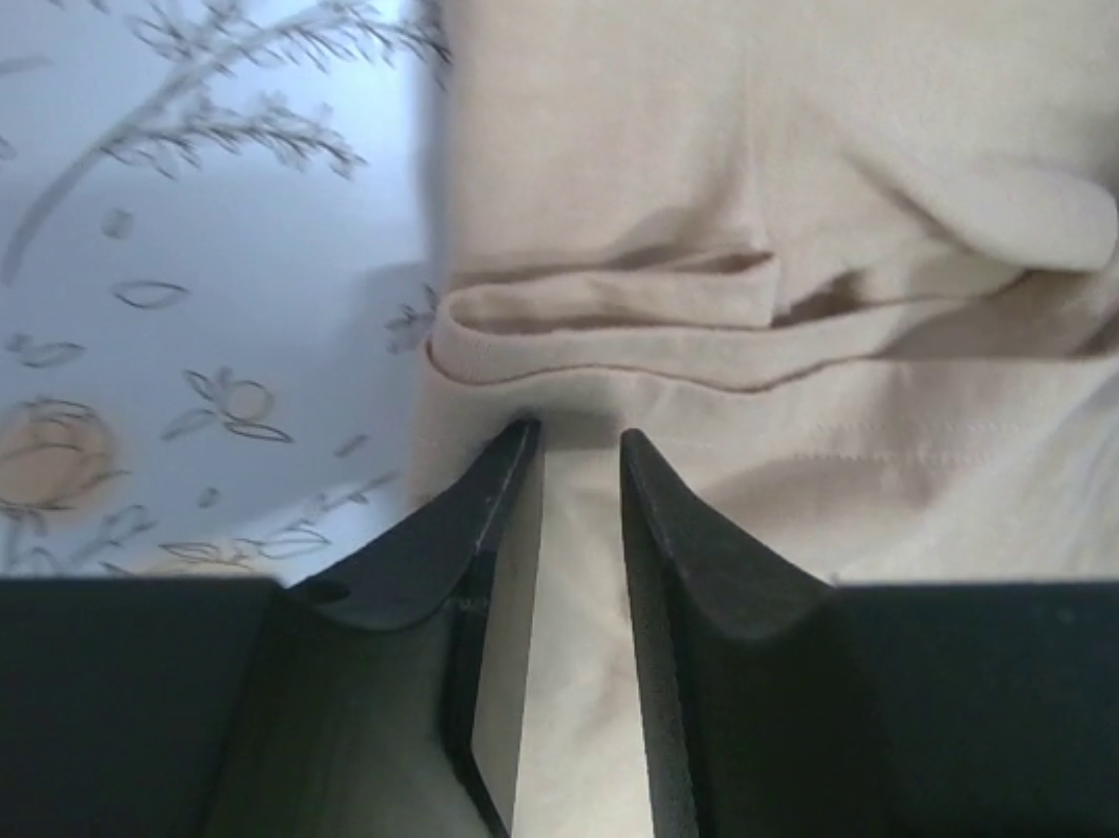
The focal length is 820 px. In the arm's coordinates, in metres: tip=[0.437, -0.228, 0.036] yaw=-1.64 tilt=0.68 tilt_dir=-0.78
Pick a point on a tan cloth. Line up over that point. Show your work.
Tan cloth: at (841, 132)
Where the gripper would land: (564, 434)
Offset right in the image ≈ 0.056 m
Offset up in the image ≈ 0.053 m
Image right, in the arm's axes = (cos(yaw), sin(yaw)) = (cos(-1.64), sin(-1.64)) = (-0.069, -0.998)
Image up, in the arm's axes = (-sin(yaw), cos(yaw)) = (0.998, -0.069)
Move = offset right × image right + offset up × image up = 0.056 × (-0.069, -0.998) + 0.053 × (0.998, -0.069) = (0.049, -0.060) m
Goal = tip + move = (0.437, -0.228) + (0.049, -0.060) = (0.486, -0.288) m
Distance to move = √(0.049² + (-0.060)²) = 0.077 m
Already lined up (within 0.02 m)? 0.077 ≥ 0.02, so no
